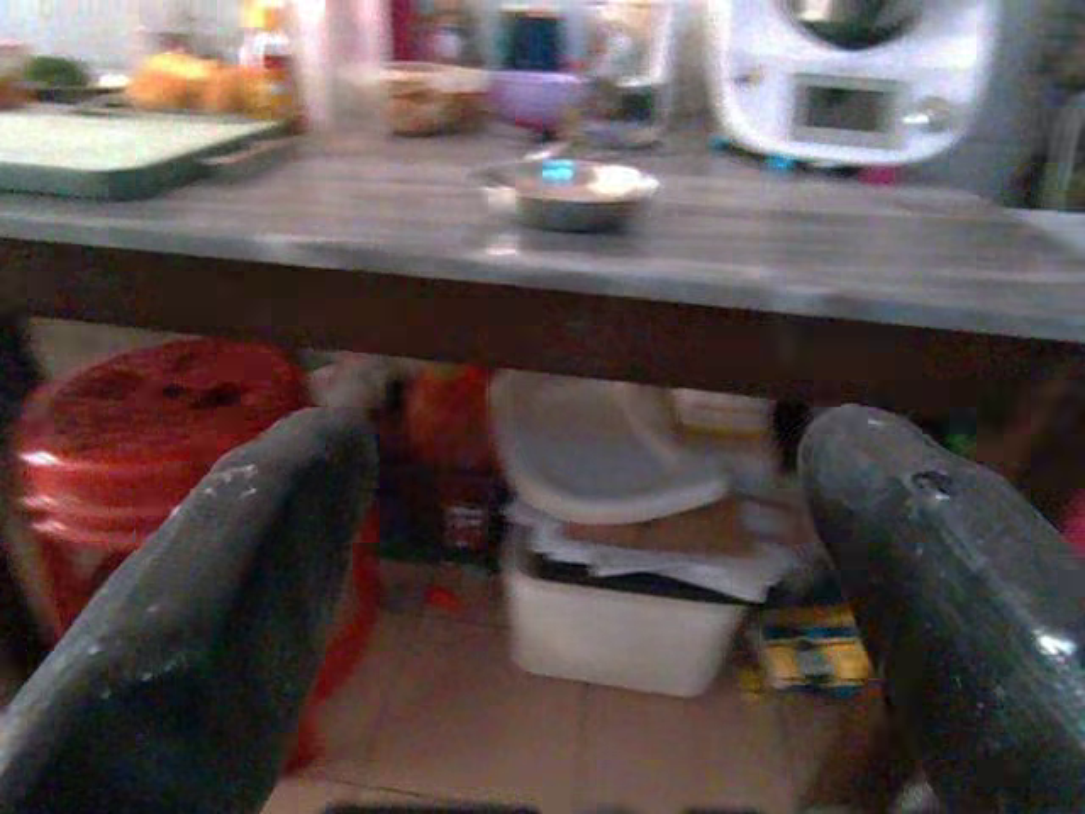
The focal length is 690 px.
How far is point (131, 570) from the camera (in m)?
0.062
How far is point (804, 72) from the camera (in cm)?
74.4
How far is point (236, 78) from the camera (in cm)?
72.7
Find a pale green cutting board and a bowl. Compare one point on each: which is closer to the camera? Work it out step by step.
Pale green cutting board: pixel (129, 161), depth: about 49.2 cm
Bowl: pixel (533, 100), depth: about 83.1 cm
Compare the depths: 49.2 < 83.1
Answer: pale green cutting board
